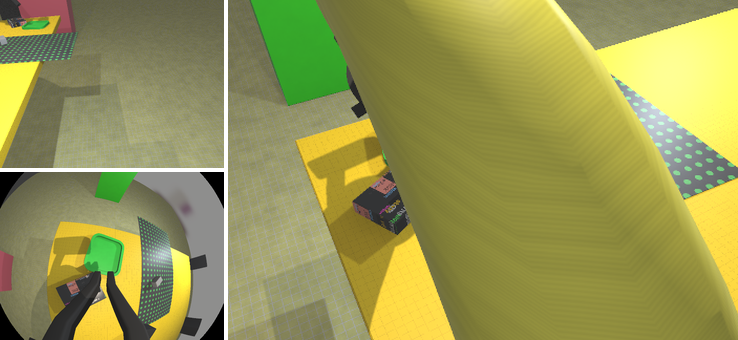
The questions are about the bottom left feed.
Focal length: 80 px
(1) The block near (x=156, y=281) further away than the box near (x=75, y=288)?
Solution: Yes
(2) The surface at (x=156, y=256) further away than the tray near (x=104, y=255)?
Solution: Yes
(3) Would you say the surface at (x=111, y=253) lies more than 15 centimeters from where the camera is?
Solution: Yes
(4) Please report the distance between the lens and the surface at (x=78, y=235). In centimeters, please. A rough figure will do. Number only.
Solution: 20
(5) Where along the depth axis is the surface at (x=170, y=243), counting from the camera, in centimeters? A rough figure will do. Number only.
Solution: 156
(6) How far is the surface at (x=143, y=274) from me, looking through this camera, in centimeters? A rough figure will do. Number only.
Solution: 24
